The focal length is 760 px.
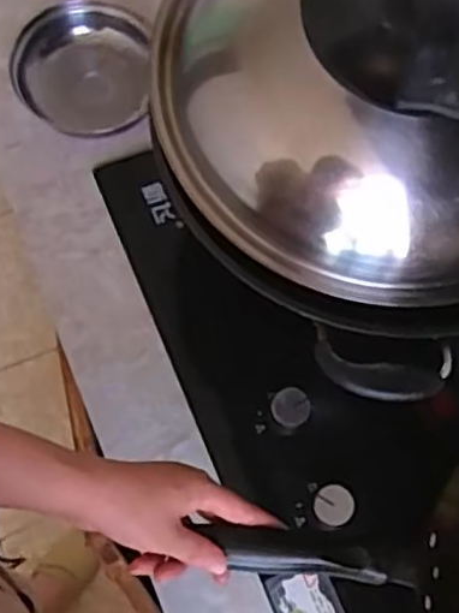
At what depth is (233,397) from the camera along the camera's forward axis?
0.883 meters

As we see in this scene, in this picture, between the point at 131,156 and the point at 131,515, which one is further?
the point at 131,156

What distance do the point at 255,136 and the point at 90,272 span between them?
23.5 cm

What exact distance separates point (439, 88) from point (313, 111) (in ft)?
0.543

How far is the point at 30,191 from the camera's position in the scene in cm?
78.1

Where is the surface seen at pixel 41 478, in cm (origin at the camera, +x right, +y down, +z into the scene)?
(-11.2, 10.3, 45.3)

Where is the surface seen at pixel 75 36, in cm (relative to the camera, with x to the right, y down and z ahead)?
(-15.8, -27.5, 82.4)

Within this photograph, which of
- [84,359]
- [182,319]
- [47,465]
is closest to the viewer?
[47,465]

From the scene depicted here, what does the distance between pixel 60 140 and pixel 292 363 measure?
13.50 inches

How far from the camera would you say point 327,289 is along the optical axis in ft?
1.845

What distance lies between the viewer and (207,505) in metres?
0.503

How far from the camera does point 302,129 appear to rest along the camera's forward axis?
1.972 feet

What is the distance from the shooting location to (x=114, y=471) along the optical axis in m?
0.472

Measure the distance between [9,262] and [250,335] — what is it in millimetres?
785

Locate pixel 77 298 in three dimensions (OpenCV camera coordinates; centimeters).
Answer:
(-14.8, -0.6, 75.8)

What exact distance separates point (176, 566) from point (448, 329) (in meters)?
0.253

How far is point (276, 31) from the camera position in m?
0.621

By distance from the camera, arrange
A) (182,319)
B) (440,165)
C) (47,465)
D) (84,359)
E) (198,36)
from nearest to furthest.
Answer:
(47,465)
(440,165)
(198,36)
(84,359)
(182,319)

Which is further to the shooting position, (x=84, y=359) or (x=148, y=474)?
(x=84, y=359)

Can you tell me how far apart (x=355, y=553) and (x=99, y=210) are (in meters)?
0.435

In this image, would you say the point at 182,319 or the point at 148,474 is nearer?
the point at 148,474

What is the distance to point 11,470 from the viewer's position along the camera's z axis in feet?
1.473

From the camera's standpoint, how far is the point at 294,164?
604 mm
